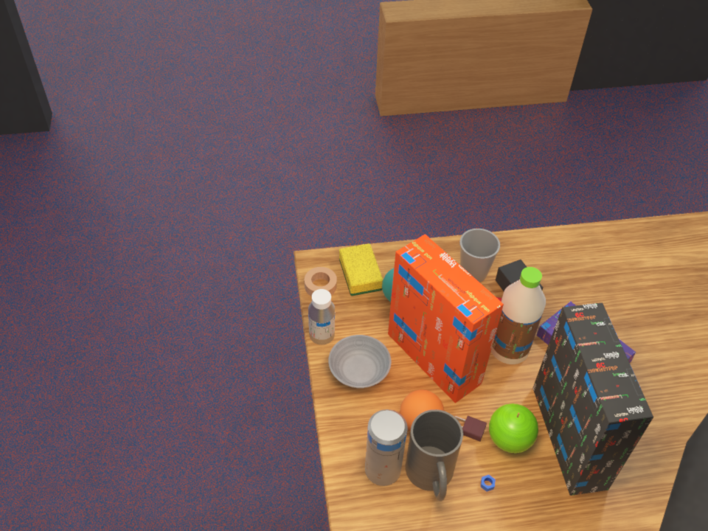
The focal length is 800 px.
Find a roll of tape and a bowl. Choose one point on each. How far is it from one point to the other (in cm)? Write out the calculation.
Roll of tape: at (318, 275), depth ≈ 138.8 cm
Bowl: at (359, 361), depth ≈ 128.3 cm
Offset in the image plane ≈ 15.3 cm
Depth offset = 138.8 − 128.3 = 10.5 cm
Straight-line distance = √(offset in the image plane² + depth offset²) = √(15.3² + 10.5²) = 18.6 cm
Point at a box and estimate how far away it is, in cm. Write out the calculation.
Location: (442, 317)
Edge pixels: (393, 268), (487, 362)
Size in pixels = √((487 − 393)² + (362 − 268)²) = 133 px
Actual size ≈ 20.0 cm
Depth = focal length × actual size / size in pixels = 800 × 20.0 / 133 = 120.3 cm
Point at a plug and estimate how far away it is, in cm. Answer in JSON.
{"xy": [473, 428], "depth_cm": 119.6}
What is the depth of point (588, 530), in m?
1.114
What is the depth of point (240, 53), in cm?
338.3
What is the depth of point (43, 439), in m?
2.207
